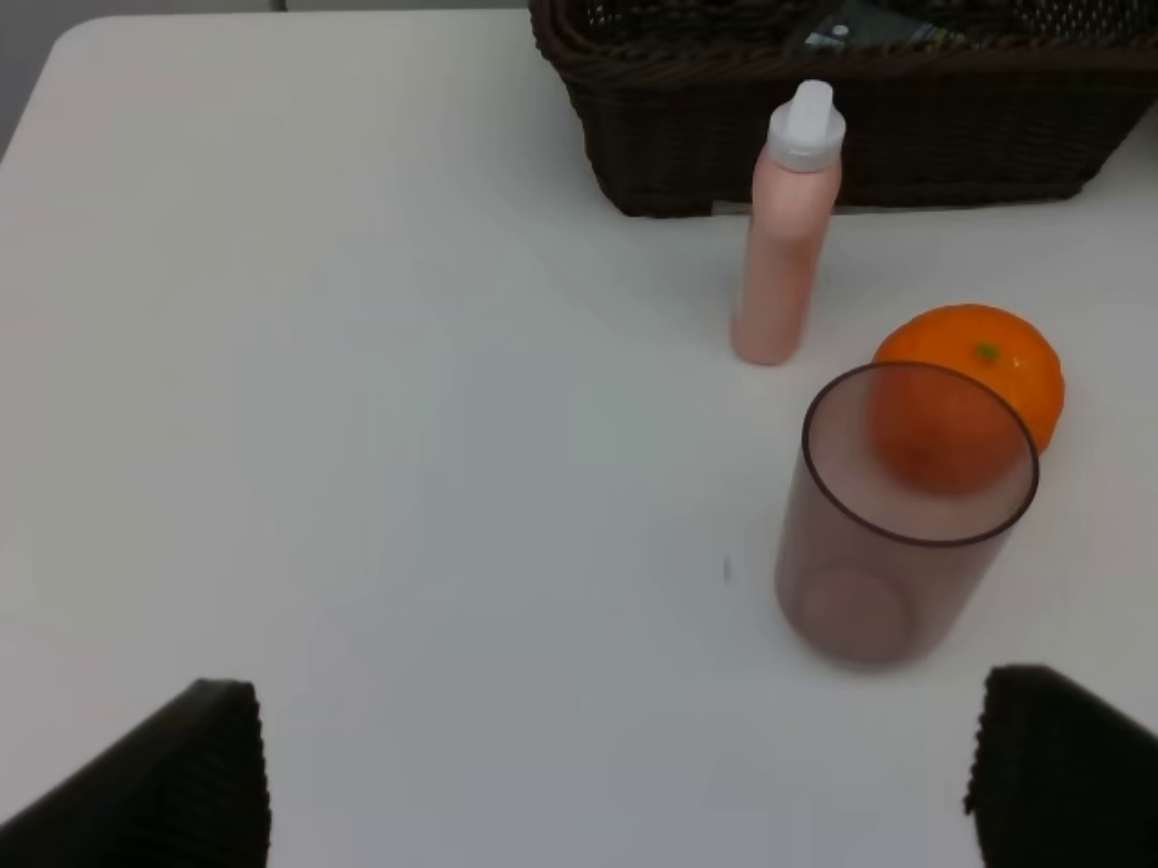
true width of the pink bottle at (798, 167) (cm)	3
